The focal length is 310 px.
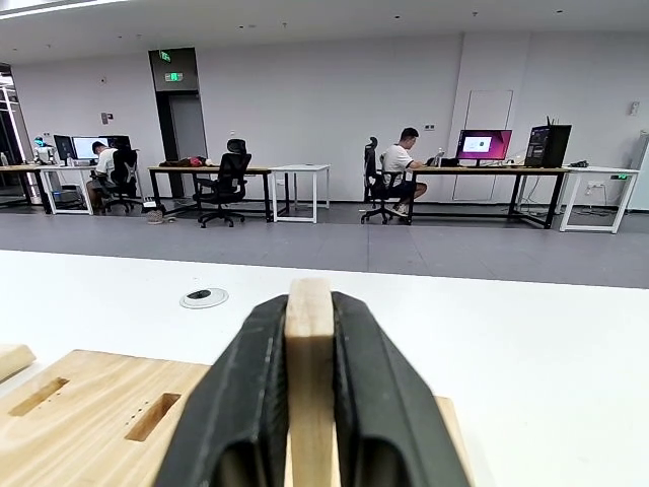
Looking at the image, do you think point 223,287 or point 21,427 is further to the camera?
point 223,287

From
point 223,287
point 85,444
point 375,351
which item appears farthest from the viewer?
point 223,287

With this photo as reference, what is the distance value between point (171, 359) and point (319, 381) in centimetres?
18.4

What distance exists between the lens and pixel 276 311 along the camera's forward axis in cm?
8.1

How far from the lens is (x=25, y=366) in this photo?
21.9 cm

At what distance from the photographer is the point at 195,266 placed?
16.64 inches

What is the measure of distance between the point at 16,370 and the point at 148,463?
0.511 feet

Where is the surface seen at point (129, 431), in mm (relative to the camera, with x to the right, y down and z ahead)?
(-97, 83, 156)

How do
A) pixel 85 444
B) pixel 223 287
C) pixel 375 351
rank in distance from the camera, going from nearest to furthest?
pixel 375 351 < pixel 85 444 < pixel 223 287

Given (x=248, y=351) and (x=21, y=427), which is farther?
(x=21, y=427)

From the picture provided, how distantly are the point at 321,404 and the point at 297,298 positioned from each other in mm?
29

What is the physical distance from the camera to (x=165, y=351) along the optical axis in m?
0.236

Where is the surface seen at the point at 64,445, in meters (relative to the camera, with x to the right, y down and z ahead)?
(-0.126, 0.088, 0.149)

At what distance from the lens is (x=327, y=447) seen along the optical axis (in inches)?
3.42

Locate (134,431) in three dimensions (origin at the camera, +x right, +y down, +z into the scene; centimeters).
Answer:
(-9.5, 8.4, 15.7)

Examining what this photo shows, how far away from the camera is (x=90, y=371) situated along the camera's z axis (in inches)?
7.69

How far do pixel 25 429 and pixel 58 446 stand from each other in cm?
2.7

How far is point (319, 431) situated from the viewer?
0.084 metres

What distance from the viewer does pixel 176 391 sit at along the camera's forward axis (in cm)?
17.9

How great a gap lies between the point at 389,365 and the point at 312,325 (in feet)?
0.072

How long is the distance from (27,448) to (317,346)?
0.175 meters

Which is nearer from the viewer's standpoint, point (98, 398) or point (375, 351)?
point (375, 351)

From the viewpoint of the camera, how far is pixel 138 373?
0.632ft
